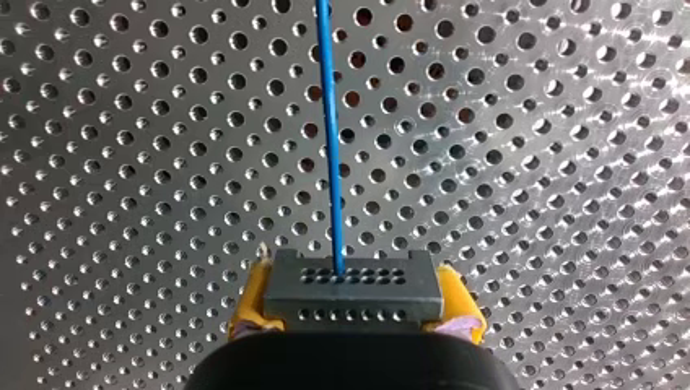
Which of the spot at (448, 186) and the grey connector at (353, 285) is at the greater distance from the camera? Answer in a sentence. Comparing how far the spot at (448, 186) and the grey connector at (353, 285) are from the camera, the farther is the spot at (448, 186).
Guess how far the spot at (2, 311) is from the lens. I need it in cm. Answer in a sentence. Measured from the camera, the spot at (2, 311) is 32.7 cm away.
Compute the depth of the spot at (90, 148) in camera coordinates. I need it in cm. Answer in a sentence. The camera sees the spot at (90, 148) at a depth of 27.5 cm.
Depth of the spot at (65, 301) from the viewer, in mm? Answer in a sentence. The camera sees the spot at (65, 301) at a depth of 320 mm.
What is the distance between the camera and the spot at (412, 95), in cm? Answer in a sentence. In this image, the depth of the spot at (412, 95) is roughly 25.4 cm.
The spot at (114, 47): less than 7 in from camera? no
